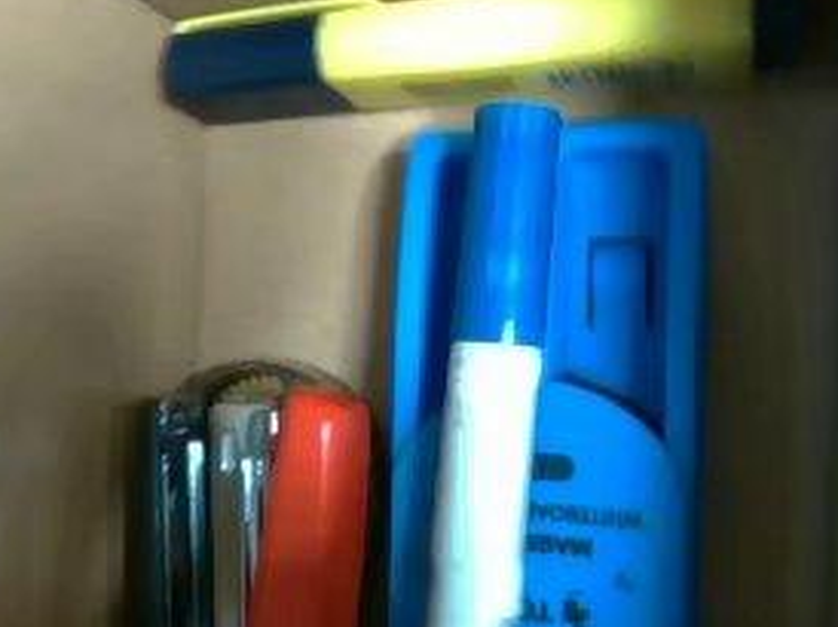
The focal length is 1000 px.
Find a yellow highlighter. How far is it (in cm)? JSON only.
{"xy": [668, 29], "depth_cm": 16.6}
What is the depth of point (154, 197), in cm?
20.3
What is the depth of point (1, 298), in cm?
16.3
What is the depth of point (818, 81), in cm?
17.6
